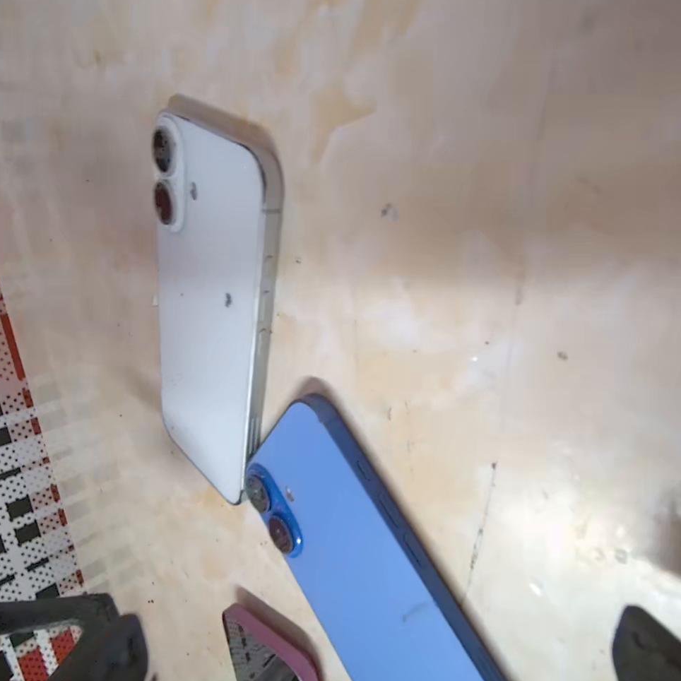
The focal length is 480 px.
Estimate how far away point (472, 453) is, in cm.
13.0
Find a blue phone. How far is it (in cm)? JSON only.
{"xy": [406, 620], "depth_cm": 15.8}
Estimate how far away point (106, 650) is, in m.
0.08
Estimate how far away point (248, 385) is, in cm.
18.7
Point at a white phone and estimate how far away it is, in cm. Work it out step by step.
Location: (212, 311)
Opposite edges: (215, 108), (230, 503)
Span in pixels = sqrt((230 - 215)**2 + (503 - 108)**2) = 395 px
Actual span ~ 15.4 cm
Depth = focal length * actual span / span in pixels = 480 * 15.4 / 395 = 18.7 cm
